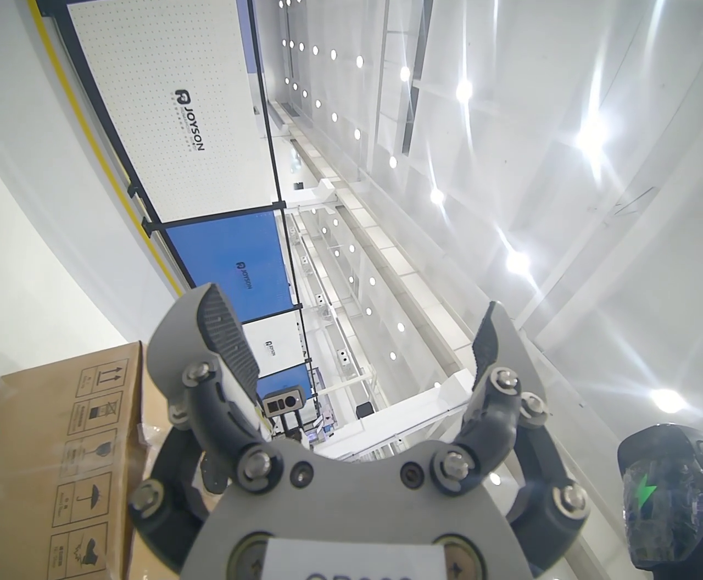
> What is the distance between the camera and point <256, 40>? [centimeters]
~162.4 centimeters
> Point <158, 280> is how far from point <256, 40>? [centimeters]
~188.3 centimeters
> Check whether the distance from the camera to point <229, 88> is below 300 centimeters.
yep
